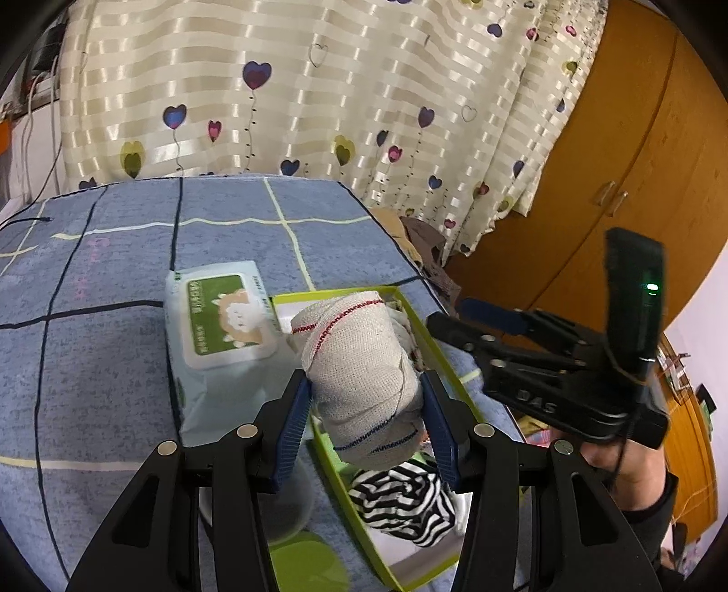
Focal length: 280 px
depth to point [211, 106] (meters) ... 0.374
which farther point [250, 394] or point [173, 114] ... point [173, 114]
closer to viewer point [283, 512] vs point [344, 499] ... point [283, 512]
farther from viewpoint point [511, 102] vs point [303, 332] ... point [511, 102]
